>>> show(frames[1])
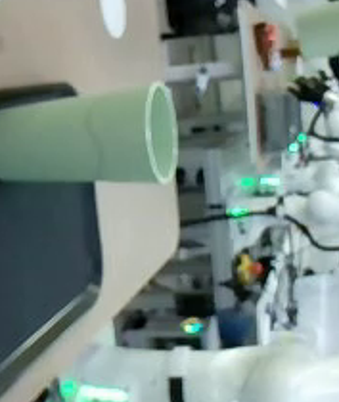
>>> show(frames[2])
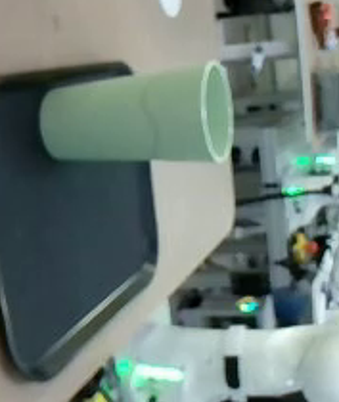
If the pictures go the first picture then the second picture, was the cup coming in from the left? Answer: Yes
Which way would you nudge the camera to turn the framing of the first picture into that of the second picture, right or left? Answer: Left
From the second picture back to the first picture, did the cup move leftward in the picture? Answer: Yes
